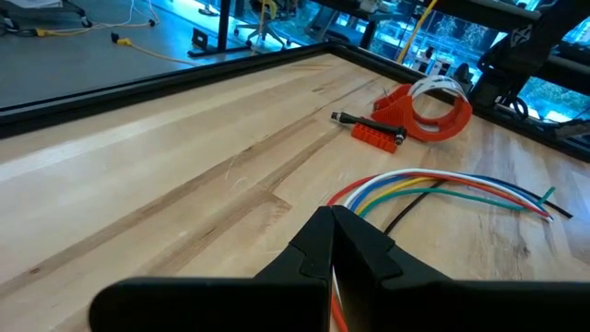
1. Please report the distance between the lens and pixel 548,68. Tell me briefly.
85 centimetres, roughly.
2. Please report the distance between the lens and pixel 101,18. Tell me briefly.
294 centimetres, roughly.
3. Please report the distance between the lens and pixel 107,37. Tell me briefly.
264 centimetres, roughly.
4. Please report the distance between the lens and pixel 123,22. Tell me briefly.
302 centimetres, roughly.
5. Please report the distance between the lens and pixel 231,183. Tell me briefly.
29 centimetres, roughly.
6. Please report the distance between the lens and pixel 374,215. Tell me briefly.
30 centimetres, roughly.
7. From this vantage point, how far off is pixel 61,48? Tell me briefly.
Looks like 226 centimetres.
